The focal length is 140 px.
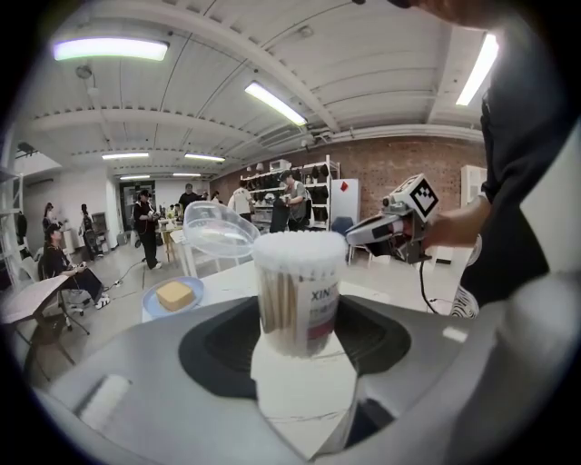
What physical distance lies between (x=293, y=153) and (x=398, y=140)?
2648mm

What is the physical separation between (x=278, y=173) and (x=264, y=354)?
3.487 metres

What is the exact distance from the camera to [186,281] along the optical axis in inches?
18.92

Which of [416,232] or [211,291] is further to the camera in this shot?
[211,291]

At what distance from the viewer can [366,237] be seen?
0.735ft

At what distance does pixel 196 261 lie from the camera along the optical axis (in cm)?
119.8

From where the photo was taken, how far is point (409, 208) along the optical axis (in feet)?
0.643

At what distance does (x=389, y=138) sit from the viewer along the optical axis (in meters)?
2.173

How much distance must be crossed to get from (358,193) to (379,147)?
4.132ft

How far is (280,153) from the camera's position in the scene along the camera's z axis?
12.467 ft

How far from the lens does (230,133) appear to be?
2647 mm

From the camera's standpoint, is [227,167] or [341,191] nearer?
[341,191]

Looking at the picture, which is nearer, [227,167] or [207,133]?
[207,133]

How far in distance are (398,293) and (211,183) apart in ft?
26.629

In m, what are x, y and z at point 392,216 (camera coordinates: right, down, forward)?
(0.182, -0.026, 0.216)

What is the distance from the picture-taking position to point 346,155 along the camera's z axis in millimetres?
2802

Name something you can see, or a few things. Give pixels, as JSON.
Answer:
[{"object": "cotton swab container", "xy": [297, 291]}]

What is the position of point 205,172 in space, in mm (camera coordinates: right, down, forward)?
(-3826, -2602, 5156)
